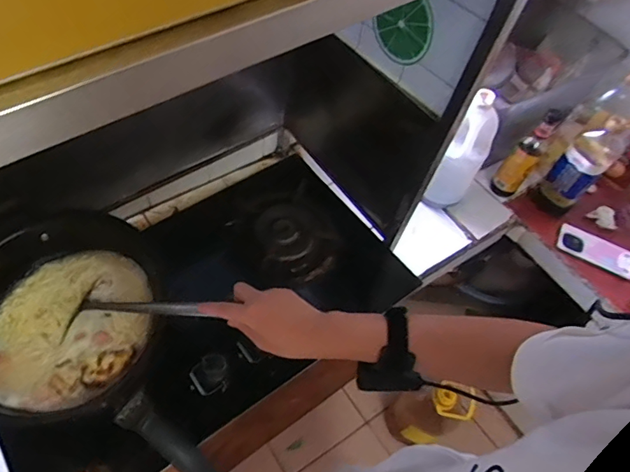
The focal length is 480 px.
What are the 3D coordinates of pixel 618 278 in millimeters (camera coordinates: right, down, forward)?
(619, 88, 1030)

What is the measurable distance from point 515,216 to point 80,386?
36.44 inches

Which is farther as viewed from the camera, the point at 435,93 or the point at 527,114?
the point at 527,114

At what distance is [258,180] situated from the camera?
907 millimetres

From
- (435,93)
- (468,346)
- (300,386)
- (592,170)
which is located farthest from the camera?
(592,170)

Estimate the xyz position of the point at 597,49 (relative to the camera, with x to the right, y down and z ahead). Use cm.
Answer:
(60.1, -39.8, 107.1)

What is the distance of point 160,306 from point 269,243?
12.50 inches

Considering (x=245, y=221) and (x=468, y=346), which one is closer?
(x=468, y=346)

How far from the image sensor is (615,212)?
1103 millimetres

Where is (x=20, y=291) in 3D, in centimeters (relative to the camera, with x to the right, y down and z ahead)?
(-45.5, 8.6, 70.7)

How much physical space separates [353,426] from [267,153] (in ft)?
2.671

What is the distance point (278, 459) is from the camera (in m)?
1.323

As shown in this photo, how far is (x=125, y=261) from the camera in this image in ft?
2.449

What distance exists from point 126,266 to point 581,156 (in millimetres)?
878

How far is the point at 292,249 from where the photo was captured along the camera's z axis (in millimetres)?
885

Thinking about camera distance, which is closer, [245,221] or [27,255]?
[27,255]

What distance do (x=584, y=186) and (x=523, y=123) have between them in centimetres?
19.4

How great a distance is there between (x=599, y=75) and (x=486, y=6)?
642 mm

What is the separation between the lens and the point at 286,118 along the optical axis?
1010mm

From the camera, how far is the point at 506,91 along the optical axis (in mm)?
1168

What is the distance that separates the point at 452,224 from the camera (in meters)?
1.104

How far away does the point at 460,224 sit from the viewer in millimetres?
1088

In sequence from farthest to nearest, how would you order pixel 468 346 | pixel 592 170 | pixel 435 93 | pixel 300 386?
1. pixel 592 170
2. pixel 300 386
3. pixel 435 93
4. pixel 468 346
